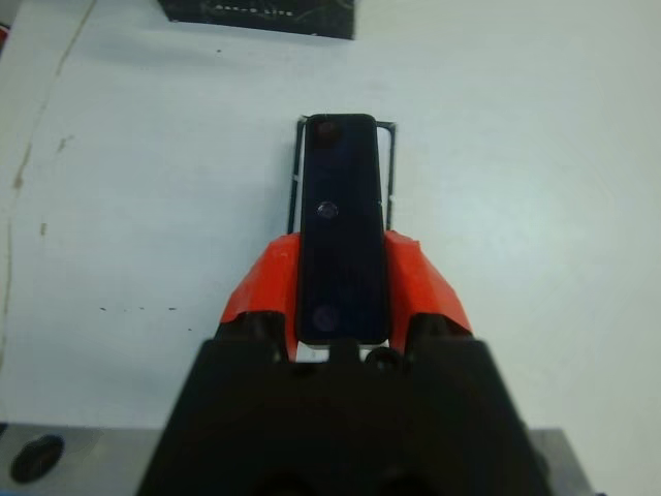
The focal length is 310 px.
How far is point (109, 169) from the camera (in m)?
0.16
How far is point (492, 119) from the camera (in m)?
0.17
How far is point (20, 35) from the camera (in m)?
0.17
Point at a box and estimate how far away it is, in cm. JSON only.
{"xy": [324, 18], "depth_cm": 16.1}
